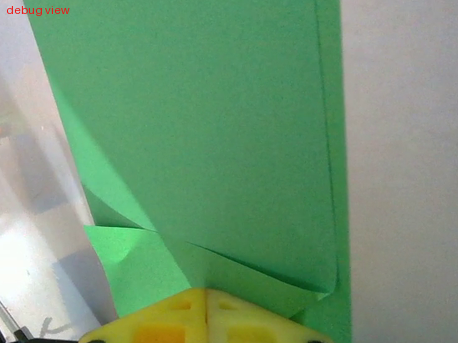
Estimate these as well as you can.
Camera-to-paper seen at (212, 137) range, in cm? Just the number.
7.5
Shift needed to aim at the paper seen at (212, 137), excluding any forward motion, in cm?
right 0.1 and up 4.9
